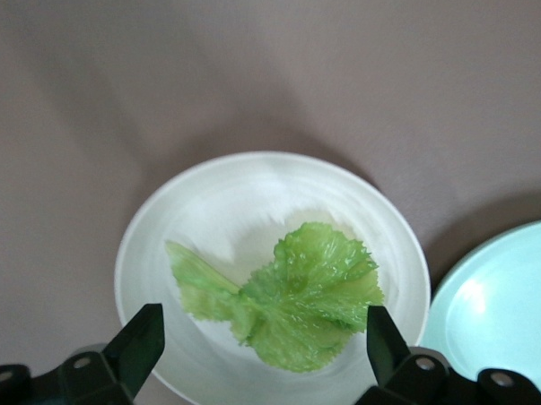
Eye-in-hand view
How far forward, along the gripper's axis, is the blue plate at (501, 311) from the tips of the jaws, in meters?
0.100 m along the approach axis.
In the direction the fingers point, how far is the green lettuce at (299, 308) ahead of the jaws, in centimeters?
9.8 cm in the pointing direction.
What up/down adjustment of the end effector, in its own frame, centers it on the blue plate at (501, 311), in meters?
Shift 0.038 m down.
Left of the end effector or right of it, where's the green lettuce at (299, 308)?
It's right for the green lettuce at (299, 308).
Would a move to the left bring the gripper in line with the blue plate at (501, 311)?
No.
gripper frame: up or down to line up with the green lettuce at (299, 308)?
Go down.
